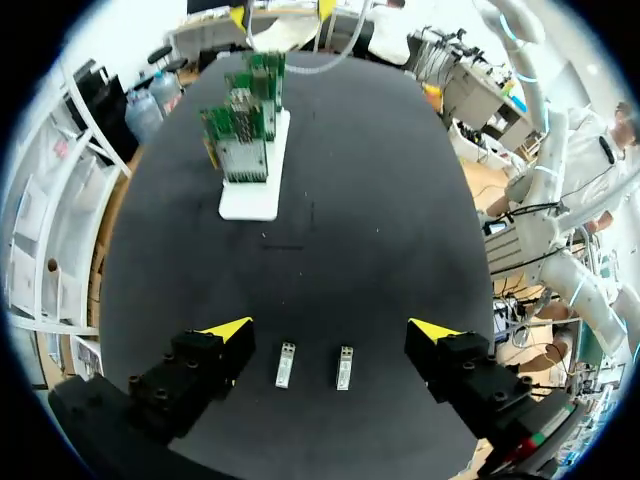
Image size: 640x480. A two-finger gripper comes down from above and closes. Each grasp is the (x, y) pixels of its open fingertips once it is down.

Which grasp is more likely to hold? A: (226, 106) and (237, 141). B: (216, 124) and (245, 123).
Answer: A

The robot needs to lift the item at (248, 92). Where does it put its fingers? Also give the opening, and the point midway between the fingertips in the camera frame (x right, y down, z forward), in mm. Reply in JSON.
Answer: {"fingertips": [[196, 122], [273, 121]], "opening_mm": 81, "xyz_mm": [-90, -115, 156]}

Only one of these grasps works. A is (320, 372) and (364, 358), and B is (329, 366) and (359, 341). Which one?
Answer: A

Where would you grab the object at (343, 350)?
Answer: [[327, 368], [357, 367]]

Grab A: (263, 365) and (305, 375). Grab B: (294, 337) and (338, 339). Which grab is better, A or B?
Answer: A

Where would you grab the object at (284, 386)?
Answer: [[269, 362], [301, 368]]

